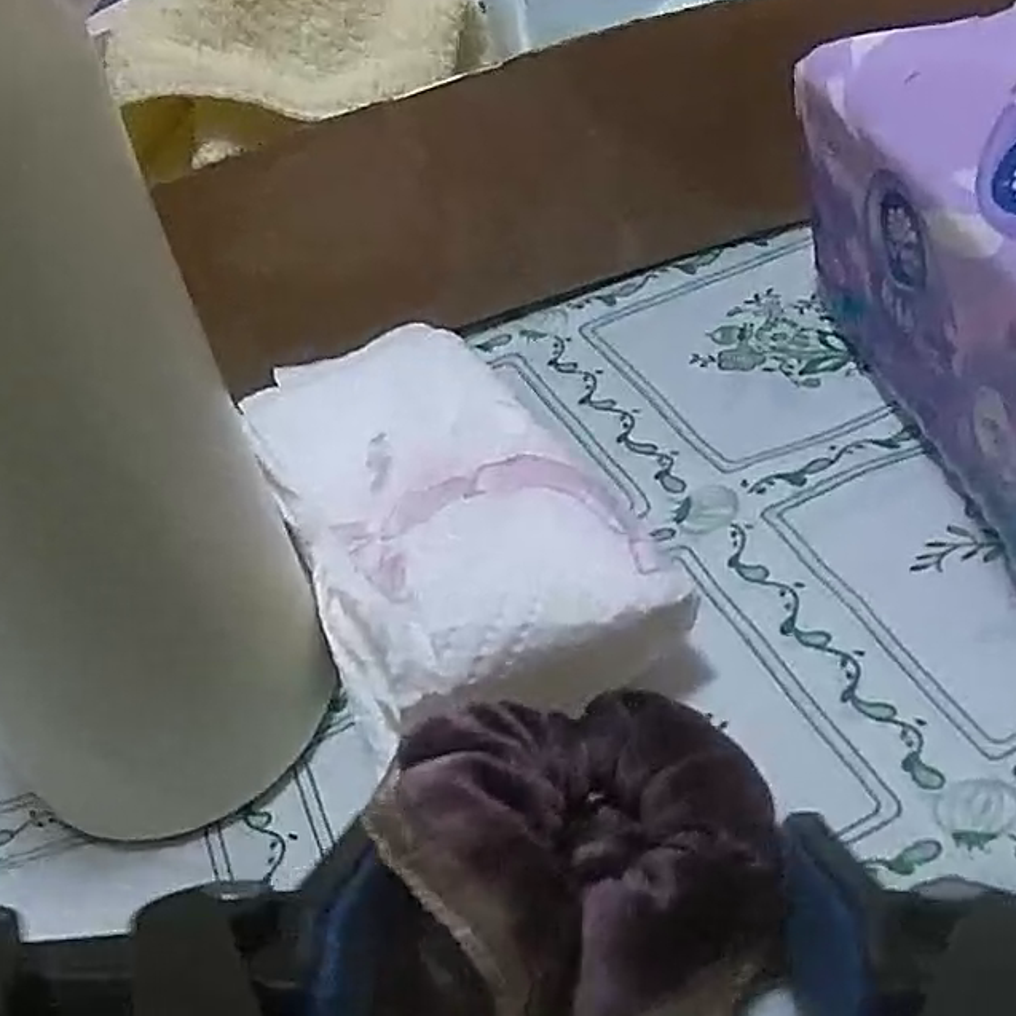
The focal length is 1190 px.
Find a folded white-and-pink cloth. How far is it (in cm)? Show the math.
Location: (461, 525)
Endpoints: (313, 581), (601, 471)
Apparent size = sqrt((601 - 313)^2 + (581 - 471)^2) = 308 px
Physical size: about 5.6 cm
Depth = focal length * physical size / apparent size = 1190 * 5.6 / 308 = 21.6 cm
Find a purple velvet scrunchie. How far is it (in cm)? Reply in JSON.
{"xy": [571, 866], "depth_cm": 13.5}
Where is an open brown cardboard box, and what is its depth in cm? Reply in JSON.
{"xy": [557, 161], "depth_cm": 27.7}
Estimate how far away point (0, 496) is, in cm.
15.5
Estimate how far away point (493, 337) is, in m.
0.298
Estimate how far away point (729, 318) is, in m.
0.287
